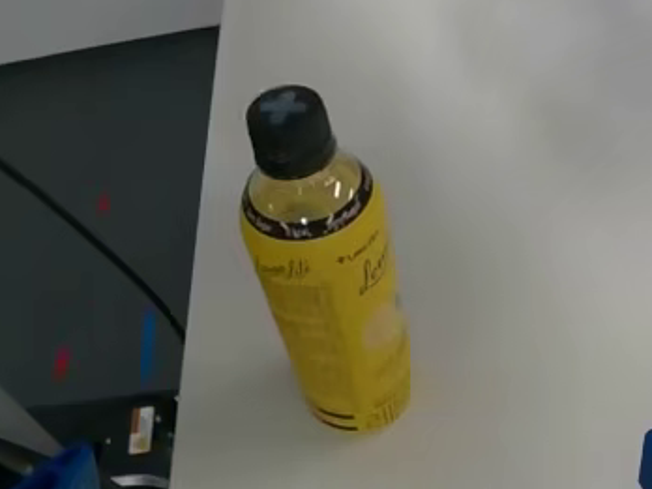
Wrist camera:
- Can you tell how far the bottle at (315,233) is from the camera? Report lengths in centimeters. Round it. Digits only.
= 29
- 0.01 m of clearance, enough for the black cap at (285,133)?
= nope
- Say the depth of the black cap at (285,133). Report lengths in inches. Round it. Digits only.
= 11
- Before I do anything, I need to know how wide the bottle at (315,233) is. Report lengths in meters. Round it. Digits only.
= 0.06
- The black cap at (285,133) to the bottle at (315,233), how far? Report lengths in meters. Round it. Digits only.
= 0.04
